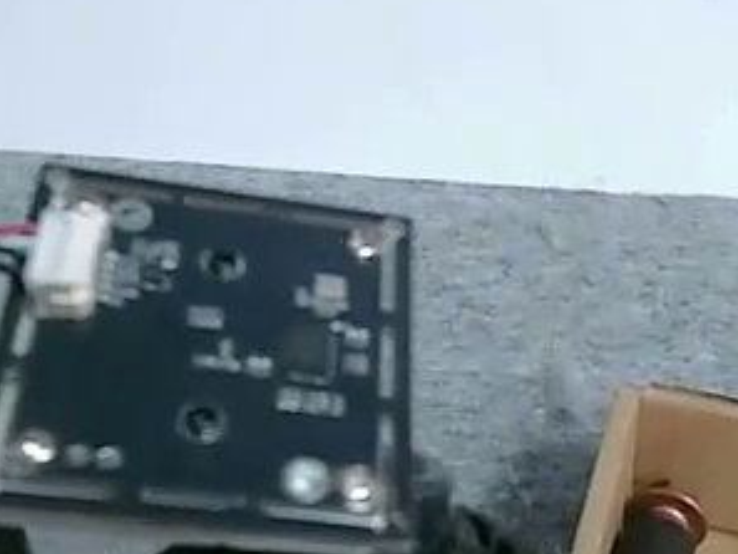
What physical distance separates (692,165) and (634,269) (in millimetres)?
74

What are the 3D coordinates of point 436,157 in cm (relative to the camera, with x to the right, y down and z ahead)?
(2.8, -4.9, 46.3)

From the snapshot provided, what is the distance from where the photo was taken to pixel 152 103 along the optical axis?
45.9 cm

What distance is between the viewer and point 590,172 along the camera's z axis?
1.518ft

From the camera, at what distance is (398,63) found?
444 mm

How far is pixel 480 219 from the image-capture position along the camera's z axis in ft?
1.44

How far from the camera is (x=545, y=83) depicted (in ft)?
1.46

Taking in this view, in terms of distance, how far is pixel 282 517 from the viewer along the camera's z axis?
0.342 ft

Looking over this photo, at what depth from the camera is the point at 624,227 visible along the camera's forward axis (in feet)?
1.44

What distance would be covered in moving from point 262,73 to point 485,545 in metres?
0.35

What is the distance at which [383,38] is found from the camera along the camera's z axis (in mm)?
440

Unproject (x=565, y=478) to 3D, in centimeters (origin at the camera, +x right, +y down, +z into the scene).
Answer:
(5.5, 5.6, 30.8)

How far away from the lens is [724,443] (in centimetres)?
27.5

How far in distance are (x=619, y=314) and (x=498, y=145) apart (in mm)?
106

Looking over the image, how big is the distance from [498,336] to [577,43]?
0.444 feet

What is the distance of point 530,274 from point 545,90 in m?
0.09

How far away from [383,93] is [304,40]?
0.122 feet

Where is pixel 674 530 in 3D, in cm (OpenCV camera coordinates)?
(7.5, 6.2, 27.0)
